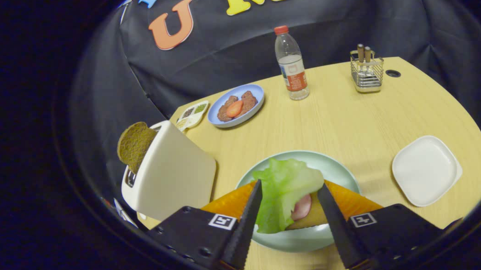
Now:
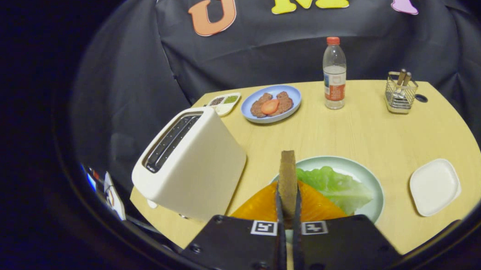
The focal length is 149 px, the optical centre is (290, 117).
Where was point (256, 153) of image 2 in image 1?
[225, 157]
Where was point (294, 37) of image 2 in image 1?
[252, 35]
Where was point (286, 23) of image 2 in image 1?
[243, 22]
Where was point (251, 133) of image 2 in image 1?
[220, 139]
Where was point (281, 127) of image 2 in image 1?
[247, 128]
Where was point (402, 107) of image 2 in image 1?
[371, 85]
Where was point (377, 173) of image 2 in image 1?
[352, 161]
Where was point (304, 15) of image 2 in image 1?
[260, 11]
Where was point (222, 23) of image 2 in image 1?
[181, 33]
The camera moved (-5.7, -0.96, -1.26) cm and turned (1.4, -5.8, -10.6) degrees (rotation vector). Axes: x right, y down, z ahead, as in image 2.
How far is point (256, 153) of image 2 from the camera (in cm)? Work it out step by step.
Match in image 1: (225, 157)
Lens distortion: too large to triangulate
Depth by eye: about 35.2 cm
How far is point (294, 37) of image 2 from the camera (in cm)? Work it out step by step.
Match in image 1: (252, 35)
Lens distortion: too large to triangulate
Depth by eye: about 60.0 cm
